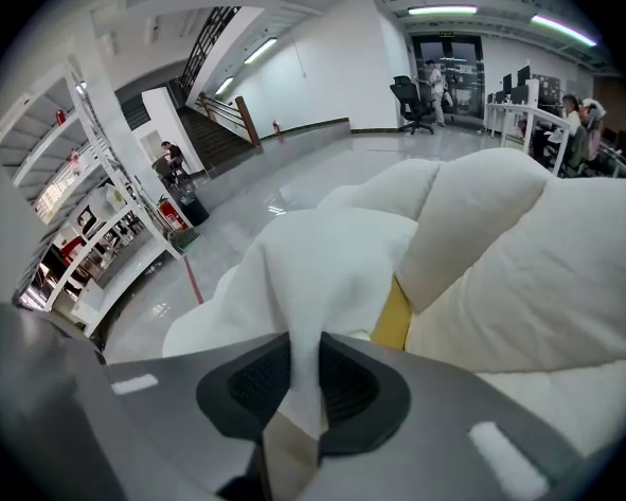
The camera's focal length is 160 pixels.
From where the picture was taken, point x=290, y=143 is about 84.8 inches away.
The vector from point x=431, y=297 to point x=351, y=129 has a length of 149.6 inches.
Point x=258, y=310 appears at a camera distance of 4.7 inches.
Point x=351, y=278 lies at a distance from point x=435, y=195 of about 11.8 inches.
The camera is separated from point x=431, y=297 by 9.6 inches.
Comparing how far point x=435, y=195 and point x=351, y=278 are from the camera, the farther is point x=435, y=195.
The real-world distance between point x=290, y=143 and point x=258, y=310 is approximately 104.1 inches.
